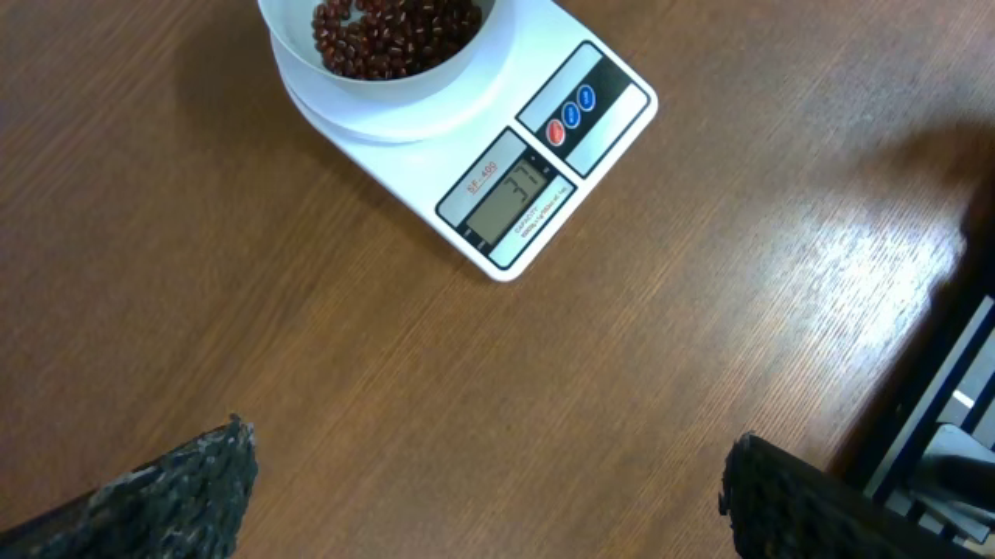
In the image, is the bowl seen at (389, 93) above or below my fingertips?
In the image, the bowl seen at (389, 93) is above the fingertips.

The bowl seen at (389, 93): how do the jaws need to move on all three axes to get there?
The bowl is 54 mm to the left, 46 mm up and 194 mm forward.

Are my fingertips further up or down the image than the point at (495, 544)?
The fingertips are further up in the image.

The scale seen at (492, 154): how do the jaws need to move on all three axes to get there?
The scale is 4 mm to the left, 8 mm up and 228 mm forward.

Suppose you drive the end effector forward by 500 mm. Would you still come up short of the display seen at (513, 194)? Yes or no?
no

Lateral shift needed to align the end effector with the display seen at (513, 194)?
From here, 9 mm to the right.

